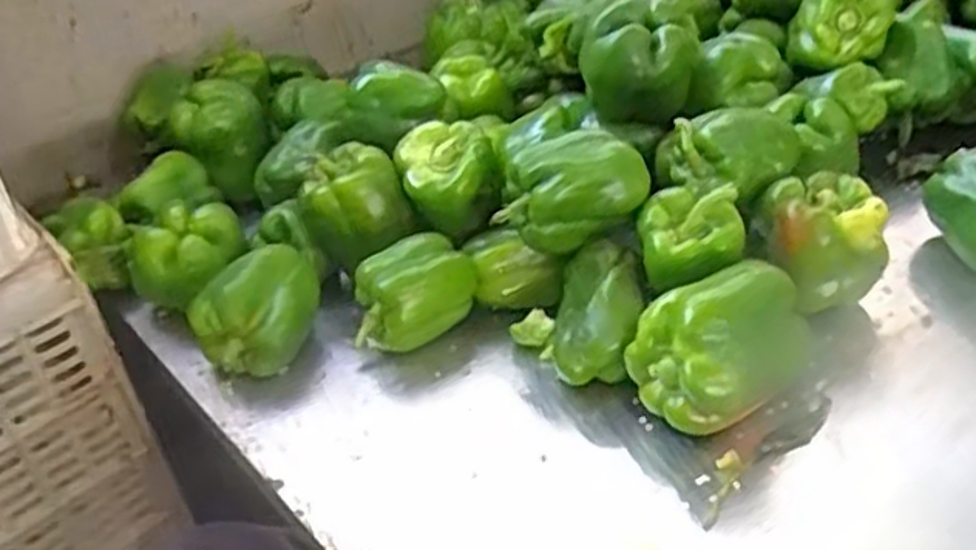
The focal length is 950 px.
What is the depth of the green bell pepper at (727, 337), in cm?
64.9
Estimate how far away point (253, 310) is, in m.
0.712
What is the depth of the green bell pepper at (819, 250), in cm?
72.5
